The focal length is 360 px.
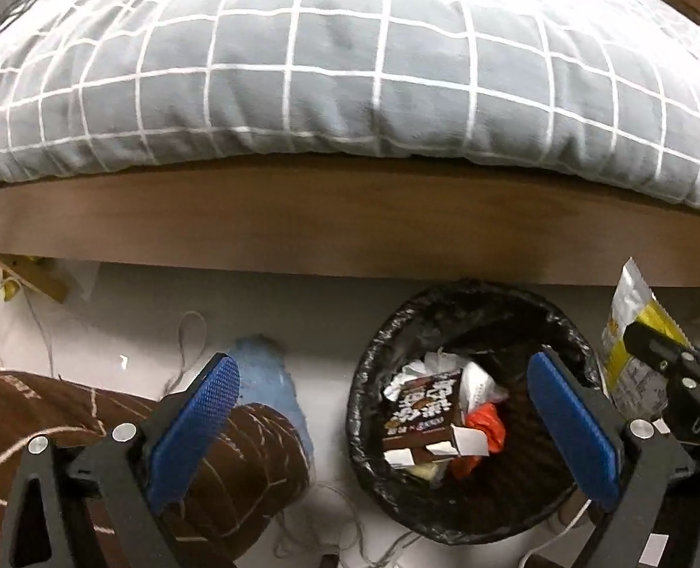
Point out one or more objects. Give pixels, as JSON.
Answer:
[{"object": "wrapper", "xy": [626, 320]}, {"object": "brown snack box", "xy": [424, 409]}, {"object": "black liner", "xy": [385, 343]}, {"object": "grey checked duvet", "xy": [355, 50]}]

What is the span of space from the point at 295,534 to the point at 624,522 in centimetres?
37.6

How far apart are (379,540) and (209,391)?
32.7cm

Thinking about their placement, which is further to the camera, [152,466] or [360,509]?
[360,509]

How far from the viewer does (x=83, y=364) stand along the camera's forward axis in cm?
39.4

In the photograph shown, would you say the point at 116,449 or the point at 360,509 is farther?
the point at 360,509

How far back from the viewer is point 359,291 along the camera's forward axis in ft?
1.328

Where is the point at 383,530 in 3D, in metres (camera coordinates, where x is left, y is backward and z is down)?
(-0.028, -0.313, 0.261)

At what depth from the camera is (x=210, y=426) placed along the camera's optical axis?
9.4 centimetres

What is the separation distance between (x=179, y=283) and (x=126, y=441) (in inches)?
15.40

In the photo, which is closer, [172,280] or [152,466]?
[152,466]

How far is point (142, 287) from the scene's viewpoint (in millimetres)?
423

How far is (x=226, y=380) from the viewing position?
0.362 feet

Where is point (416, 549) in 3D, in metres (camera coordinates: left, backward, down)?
(-0.060, -0.291, 0.274)

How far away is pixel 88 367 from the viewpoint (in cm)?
39.3

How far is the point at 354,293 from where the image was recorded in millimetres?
405

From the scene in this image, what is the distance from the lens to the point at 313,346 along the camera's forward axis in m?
0.395

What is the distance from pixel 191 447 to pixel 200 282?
0.366 meters
